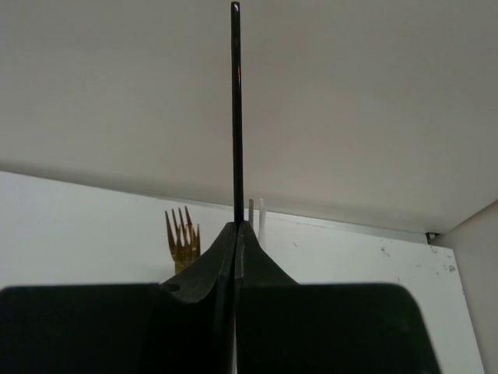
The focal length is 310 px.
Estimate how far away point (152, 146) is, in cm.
37.7
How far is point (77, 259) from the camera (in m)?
0.39
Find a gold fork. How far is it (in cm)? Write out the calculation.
Location: (185, 241)
Edge pixels: (168, 241), (199, 237)
Span in pixels = sqrt((199 - 168)**2 + (241 - 237)**2) = 31 px
Actual span ~ 2.8 cm
Depth = focal length * actual span / span in pixels = 310 * 2.8 / 31 = 28.0 cm
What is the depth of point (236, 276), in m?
0.08
